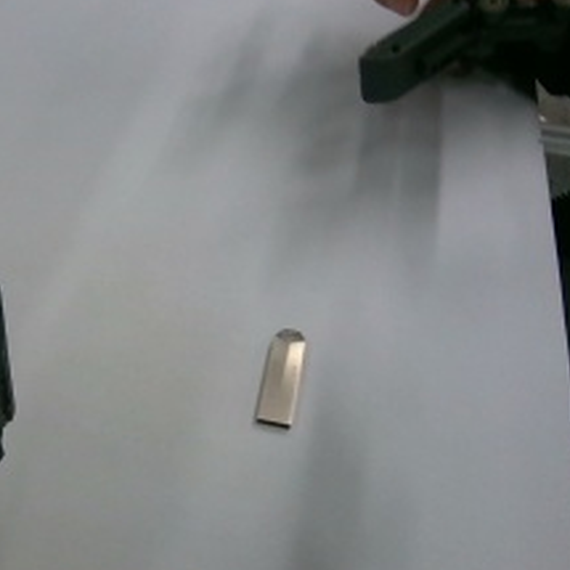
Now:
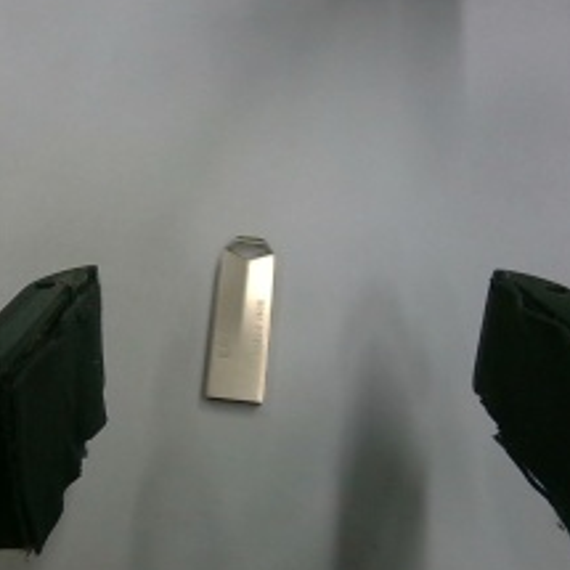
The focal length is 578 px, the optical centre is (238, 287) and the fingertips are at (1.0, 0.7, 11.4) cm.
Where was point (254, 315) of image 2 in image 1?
[290, 374]
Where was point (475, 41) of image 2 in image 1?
[446, 215]
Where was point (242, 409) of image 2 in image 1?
[278, 430]
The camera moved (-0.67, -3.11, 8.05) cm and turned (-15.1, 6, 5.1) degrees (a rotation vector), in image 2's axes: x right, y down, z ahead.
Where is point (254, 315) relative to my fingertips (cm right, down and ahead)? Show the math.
In image 1: (290, 374)
Lens distortion: small
Corrected for the turn = (290, 374) rotated by (15.1, -6, -5.1) degrees = (230, 219)
Parallax in y = 219 - 315 = -96 px
Pixels from centre = 219 - 287 = -68 px
Depth = (focal length * move down - pixels from centre * move ahead) / parallax = (578 * (-3.11) - (-68) * 8.05) / (-96) = (-1797.58 - (-547.4)) / (-96) = -1250.18 / (-96) = 13.0 cm
Right of the camera = (x - centre x) * depth / focal length = (254 - 238) * 13.0 / 578 = 0.4 cm
Down from the camera = (y - centre y) * depth / focal length = (315 - 287) * 13.0 / 578 = 0.6 cm
From the fingertips = (right, down, depth) - fingertips = (0.4, 0.6, 13.0) - (1.0, 0.7, 11.4) = (-0.6, -0.1, 1.6) cm
If I closed now, would that point be between the fingertips? no
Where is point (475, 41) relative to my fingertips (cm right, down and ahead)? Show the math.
In image 1: (446, 215)
Lens distortion: small
Corrected for the turn = (446, 215) rotated by (15.1, -6, -5.1) degrees = (378, 39)
Parallax in x = 378 - 475 = -97 px
Pixels from centre = 378 - 238 = 140 px
Depth = (focal length * move right - pixels from centre * move ahead) / parallax = (578 * (-0.67) - 140 * 8.05) / (-97) = (-387.26 - 1127) / (-97) = -1514.26 / (-97) = 15.6 cm
Right of the camera = (x - centre x) * depth / focal length = (475 - 238) * 15.6 / 578 = 6.4 cm
Down from the camera = (y - centre y) * depth / focal length = (41 - 287) * 15.6 / 578 = -6.6 cm
From the fingertips = (right, down, depth) - fingertips = (6.4, -6.6, 15.6) - (1.0, 0.7, 11.4) = (5.4, -7.3, 4.2) cm
If I closed now, would that point be between the fingertips? no
